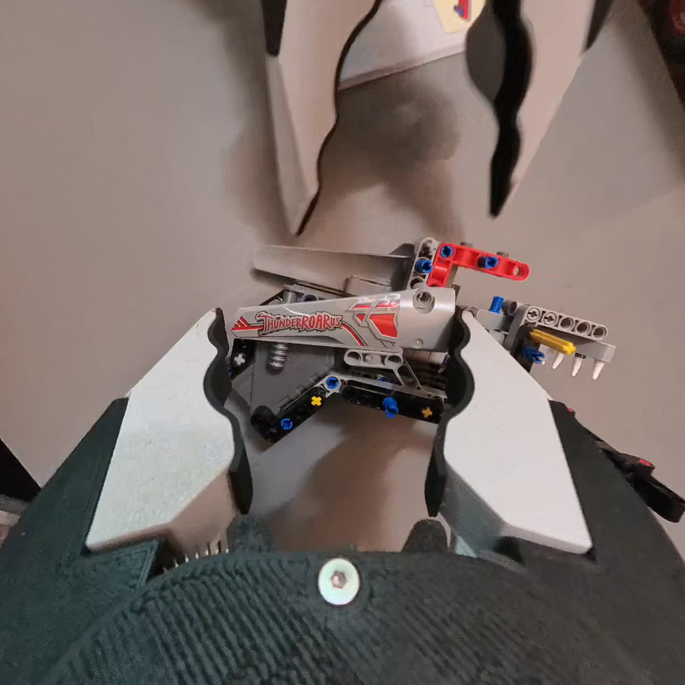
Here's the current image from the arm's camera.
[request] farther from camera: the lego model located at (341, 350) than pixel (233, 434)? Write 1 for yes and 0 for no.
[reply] 1
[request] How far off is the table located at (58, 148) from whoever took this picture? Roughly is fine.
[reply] Close to 16 cm.
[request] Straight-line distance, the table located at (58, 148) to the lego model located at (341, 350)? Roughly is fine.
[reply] Looks like 16 cm.
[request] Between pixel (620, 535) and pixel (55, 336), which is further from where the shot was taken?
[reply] Pixel (55, 336), I'd say.
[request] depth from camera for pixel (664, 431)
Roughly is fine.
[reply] The depth is 24 cm.
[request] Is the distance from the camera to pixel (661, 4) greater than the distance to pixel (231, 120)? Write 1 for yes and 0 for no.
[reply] 1
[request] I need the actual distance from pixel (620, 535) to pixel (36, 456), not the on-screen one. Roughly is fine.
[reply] I get 21 cm.
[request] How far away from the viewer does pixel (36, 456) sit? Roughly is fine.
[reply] I'd estimate 16 cm.
